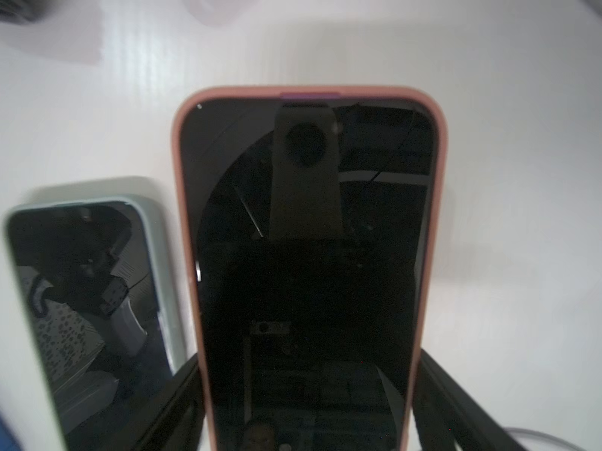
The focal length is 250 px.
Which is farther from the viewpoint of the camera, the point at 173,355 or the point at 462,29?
the point at 173,355

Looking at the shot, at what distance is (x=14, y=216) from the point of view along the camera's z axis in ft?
0.400

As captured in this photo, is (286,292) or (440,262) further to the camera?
(440,262)

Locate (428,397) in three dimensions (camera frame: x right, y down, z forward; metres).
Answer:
(0.040, 0.050, 0.078)

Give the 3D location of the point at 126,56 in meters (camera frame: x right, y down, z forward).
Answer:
(-0.080, -0.072, 0.116)

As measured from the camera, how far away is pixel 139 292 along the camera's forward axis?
0.130 meters

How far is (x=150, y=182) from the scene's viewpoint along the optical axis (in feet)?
0.414

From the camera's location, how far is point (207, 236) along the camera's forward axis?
0.078m

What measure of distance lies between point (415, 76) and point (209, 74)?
97 mm

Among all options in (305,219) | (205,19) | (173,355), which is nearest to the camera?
(305,219)

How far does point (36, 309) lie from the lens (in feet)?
0.434

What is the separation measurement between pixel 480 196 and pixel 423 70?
0.065 m

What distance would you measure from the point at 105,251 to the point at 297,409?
4.39 inches

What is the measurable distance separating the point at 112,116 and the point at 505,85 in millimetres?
188

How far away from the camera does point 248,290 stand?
0.265ft

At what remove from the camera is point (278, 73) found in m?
0.117

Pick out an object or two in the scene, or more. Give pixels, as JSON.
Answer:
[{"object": "white charging cable", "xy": [535, 433]}]

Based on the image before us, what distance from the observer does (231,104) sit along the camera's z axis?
70mm
